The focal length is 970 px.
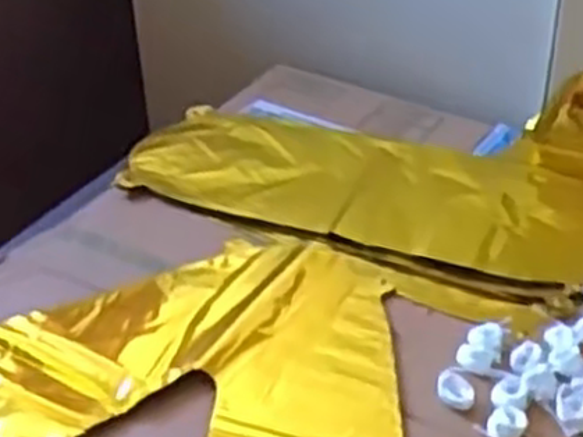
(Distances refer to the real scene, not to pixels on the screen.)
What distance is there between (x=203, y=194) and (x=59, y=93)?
25.41 inches

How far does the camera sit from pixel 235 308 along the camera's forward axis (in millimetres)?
602

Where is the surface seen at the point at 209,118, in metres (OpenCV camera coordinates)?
(-0.065, -0.082, 0.809)

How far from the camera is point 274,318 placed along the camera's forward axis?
1.956 ft

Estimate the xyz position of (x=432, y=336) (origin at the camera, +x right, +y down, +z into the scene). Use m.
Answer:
(0.086, 0.072, 0.587)

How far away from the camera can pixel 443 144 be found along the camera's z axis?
2.578 feet

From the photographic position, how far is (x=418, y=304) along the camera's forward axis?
61.5 centimetres

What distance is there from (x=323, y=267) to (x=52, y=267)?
180mm

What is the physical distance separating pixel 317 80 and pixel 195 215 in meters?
0.227

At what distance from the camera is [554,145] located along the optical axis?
76.9cm

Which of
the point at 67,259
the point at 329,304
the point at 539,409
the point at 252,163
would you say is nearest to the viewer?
the point at 539,409

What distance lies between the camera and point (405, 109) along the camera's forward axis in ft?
2.693

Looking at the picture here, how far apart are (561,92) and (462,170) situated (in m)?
0.109

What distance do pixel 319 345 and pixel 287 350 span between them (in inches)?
0.75

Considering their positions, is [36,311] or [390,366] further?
[36,311]

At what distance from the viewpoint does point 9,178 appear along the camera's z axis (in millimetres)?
1279

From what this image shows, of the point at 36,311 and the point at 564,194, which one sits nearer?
the point at 36,311

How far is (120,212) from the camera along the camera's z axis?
2.334 feet

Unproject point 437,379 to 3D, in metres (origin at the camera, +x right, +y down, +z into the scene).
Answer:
(0.084, 0.093, 0.553)

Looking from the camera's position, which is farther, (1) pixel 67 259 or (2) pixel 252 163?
(2) pixel 252 163

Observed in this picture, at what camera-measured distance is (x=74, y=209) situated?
0.728 meters

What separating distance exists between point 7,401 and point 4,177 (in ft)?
2.502

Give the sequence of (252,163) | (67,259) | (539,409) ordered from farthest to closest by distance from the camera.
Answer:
(252,163), (67,259), (539,409)
